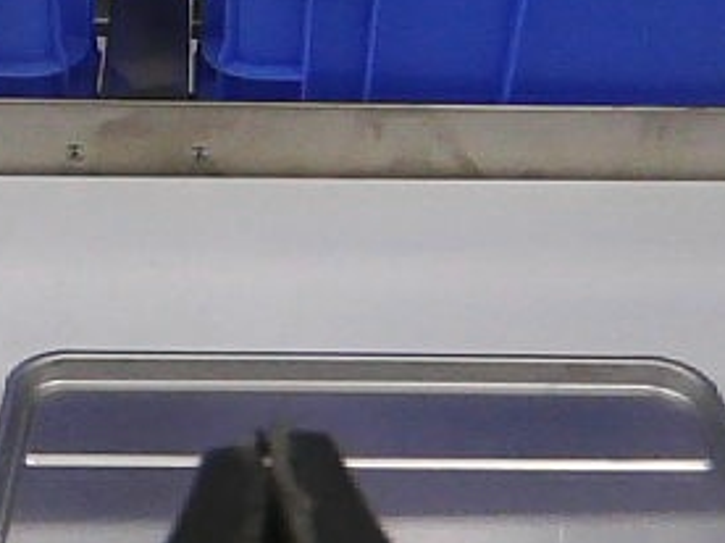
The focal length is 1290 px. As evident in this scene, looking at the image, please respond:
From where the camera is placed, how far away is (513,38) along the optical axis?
1.874 ft

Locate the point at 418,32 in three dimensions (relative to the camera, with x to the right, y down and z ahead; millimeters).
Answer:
(25, -105, 568)

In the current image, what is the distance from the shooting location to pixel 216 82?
578 millimetres

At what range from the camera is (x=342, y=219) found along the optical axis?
0.554 metres

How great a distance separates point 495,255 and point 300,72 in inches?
4.79

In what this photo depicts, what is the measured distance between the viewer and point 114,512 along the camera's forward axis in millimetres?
383

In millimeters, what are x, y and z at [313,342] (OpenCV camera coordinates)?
(-18, 26, 473)

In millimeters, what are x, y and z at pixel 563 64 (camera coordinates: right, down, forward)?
(89, -93, 584)

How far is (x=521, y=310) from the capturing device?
1.650 feet

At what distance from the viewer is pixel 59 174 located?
576mm

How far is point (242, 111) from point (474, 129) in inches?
4.12

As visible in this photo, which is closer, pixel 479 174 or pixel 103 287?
pixel 103 287

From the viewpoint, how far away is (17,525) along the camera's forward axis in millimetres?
375

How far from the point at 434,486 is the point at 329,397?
5.5 centimetres

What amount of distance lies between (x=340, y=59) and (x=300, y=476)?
0.480m

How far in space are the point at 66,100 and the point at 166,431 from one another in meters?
0.210

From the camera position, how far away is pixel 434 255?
53.3 cm

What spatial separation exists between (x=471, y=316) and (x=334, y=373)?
72mm

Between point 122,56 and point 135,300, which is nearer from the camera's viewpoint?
point 135,300

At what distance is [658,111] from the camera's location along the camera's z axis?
0.591m

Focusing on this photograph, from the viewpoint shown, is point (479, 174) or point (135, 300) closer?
point (135, 300)
